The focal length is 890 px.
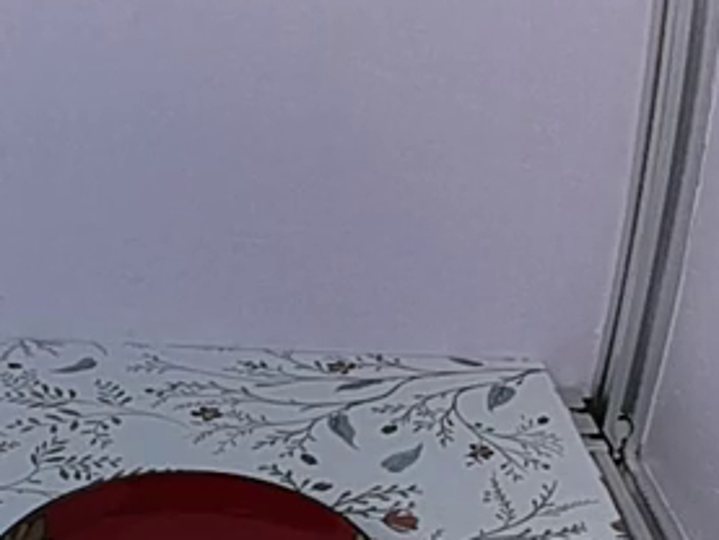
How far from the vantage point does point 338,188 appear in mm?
497

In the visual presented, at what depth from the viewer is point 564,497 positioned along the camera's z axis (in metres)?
0.405

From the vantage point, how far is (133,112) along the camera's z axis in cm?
47.5

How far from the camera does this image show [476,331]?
533mm

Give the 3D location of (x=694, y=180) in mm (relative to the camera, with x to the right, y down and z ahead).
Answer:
(188, -51, 472)

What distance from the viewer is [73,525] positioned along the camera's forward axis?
333 mm

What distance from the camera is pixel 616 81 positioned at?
19.05 inches

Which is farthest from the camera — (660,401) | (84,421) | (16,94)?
(660,401)

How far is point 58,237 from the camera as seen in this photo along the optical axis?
49.6 centimetres

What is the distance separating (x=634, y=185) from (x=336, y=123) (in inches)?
6.92

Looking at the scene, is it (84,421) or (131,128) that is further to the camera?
(131,128)

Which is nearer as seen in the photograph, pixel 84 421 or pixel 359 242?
pixel 84 421

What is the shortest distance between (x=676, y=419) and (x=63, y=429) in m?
0.336

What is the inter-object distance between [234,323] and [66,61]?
0.182m

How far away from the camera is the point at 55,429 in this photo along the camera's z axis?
0.424 meters

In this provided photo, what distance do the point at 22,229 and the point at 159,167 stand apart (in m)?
0.092

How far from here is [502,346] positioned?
538 mm

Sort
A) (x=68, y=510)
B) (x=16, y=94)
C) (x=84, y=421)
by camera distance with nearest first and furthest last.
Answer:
(x=68, y=510), (x=84, y=421), (x=16, y=94)

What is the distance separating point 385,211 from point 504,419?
5.28 inches

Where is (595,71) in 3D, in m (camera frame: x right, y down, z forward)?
(0.134, -0.112, 0.481)

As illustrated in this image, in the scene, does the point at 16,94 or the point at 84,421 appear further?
the point at 16,94

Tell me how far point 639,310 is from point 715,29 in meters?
0.169

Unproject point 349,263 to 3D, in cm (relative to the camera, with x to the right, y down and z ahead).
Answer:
(-0.6, -0.4, 51.3)
